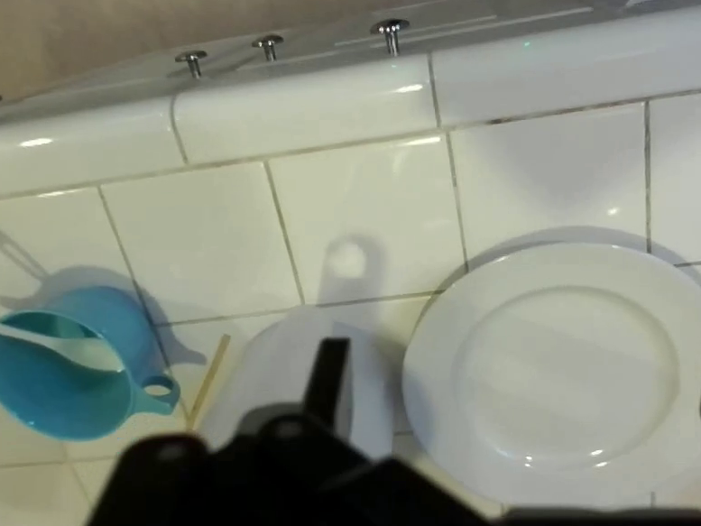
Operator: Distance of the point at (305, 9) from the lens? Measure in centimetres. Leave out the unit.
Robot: 121.5
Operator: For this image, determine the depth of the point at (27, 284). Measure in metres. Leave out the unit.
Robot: 0.473
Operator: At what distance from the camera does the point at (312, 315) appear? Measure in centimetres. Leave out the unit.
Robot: 43.9
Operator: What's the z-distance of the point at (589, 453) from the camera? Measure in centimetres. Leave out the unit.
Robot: 44.5
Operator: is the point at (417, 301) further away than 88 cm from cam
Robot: Nope
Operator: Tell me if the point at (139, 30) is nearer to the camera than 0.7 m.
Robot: Nope
